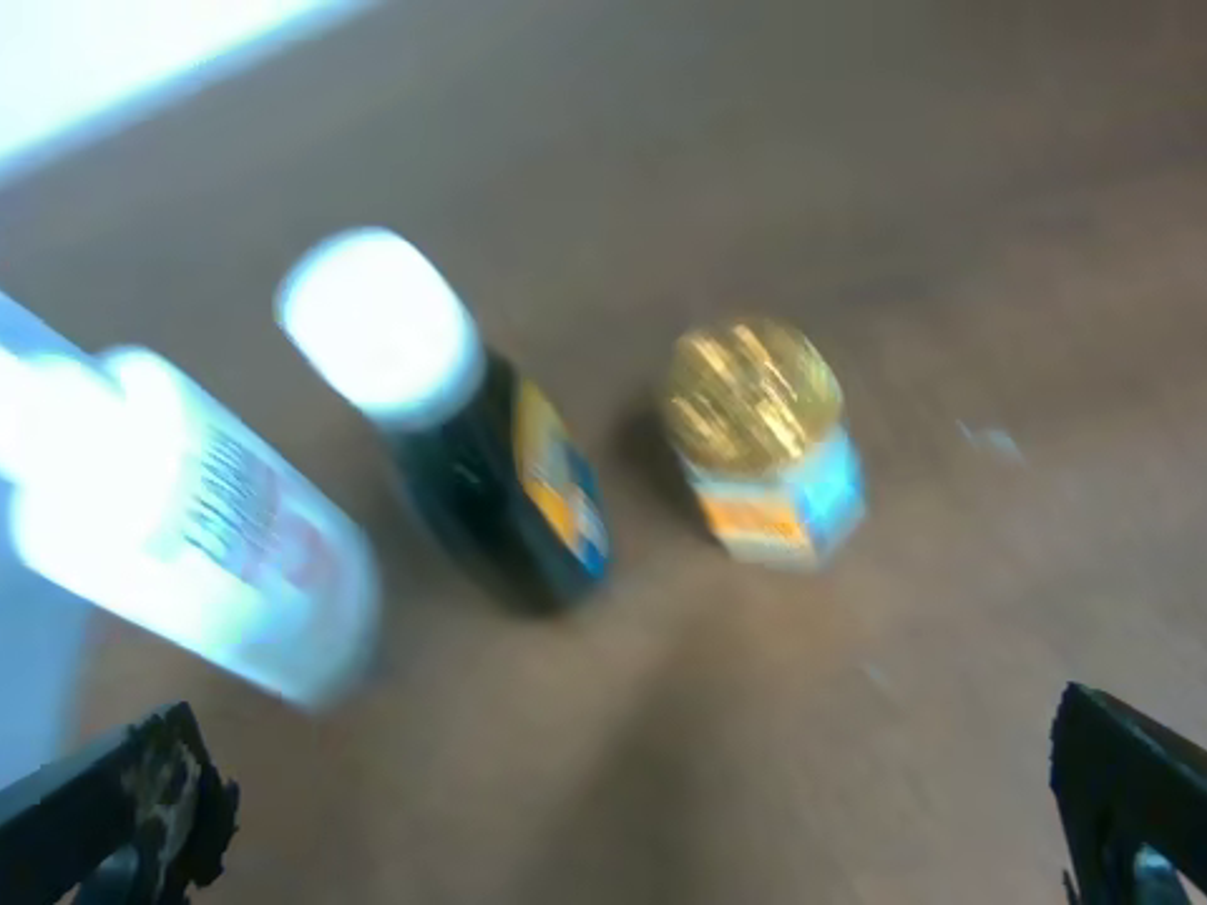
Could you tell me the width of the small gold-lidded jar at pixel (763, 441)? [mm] 39 millimetres
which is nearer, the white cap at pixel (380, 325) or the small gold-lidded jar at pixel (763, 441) the white cap
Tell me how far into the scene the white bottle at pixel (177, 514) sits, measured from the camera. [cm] 18 centimetres
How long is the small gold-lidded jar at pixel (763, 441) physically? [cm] 7 centimetres
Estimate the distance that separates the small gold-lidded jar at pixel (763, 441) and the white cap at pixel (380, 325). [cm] 9 centimetres
